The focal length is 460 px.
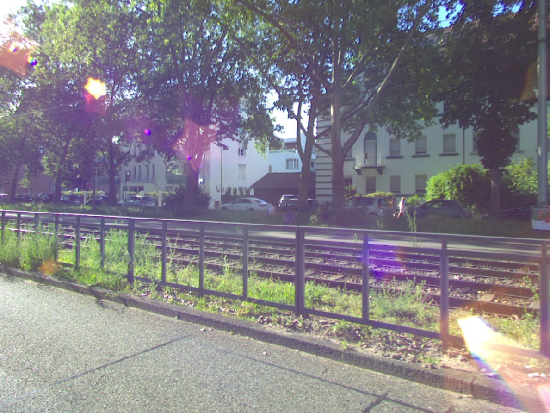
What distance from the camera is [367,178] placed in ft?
143

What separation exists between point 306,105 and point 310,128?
1018 cm

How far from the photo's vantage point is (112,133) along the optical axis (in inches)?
1358

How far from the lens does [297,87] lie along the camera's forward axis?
94.6 feet

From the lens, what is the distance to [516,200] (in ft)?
110

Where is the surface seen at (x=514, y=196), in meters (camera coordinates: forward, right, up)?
(36.92, 17.98, 0.85)

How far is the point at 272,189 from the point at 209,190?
9.67 meters

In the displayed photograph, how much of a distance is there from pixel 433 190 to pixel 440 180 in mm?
955

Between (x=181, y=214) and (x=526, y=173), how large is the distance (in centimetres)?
2602

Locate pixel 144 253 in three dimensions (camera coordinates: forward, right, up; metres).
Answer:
(9.12, -2.62, -0.92)

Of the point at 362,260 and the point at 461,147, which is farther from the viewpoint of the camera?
the point at 461,147

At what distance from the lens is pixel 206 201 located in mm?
34215

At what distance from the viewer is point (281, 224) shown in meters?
24.6

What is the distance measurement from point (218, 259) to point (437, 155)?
108ft

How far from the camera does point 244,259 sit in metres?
11.8

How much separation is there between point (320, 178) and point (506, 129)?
23384 millimetres

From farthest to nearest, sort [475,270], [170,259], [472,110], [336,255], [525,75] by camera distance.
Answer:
[472,110]
[525,75]
[336,255]
[170,259]
[475,270]

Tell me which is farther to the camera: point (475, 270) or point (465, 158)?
point (465, 158)

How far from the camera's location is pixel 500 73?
25226 mm

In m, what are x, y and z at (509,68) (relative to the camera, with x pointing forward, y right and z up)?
(23.32, 11.31, 6.52)

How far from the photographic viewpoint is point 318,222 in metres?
22.6

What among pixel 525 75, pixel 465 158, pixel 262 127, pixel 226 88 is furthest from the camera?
pixel 465 158
